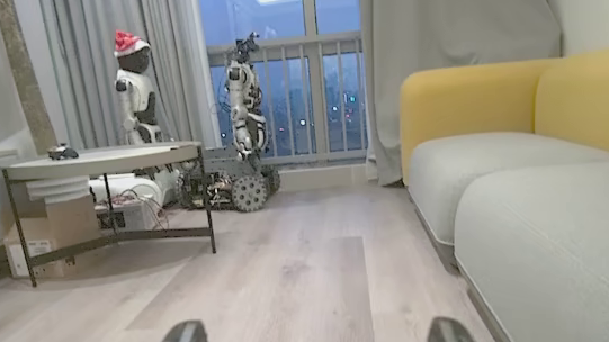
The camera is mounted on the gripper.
[INFO] the point at column 421, row 194 distance to camera (m): 2.24
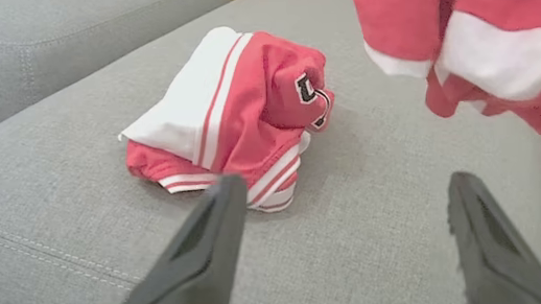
[INFO] the red jersey @ column 238, row 112 distance to camera (m): 0.39
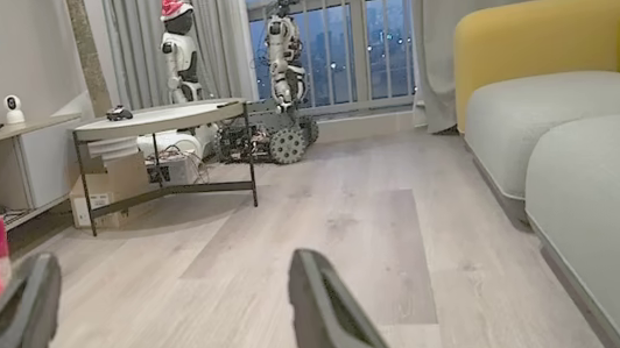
[INFO] the low table @ column 160, row 129 distance to camera (m): 2.21
